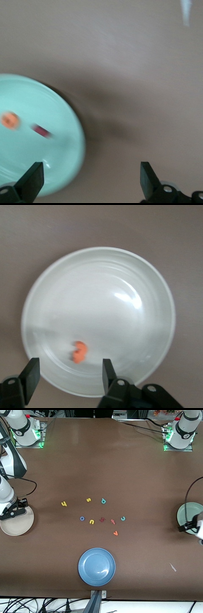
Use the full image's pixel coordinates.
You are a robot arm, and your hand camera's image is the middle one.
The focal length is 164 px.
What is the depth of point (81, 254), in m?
0.193
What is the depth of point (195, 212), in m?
0.224
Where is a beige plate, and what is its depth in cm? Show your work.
Location: (132, 280)
Edge pixels: (24, 346), (172, 295)
Size in pixels = sqrt((172 - 24)^2 + (346 - 295)^2) = 157 px
True size ≈ 19.9 cm
Depth = focal length * true size / size in pixels = 164 * 19.9 / 157 = 20.8 cm
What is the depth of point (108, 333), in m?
0.232
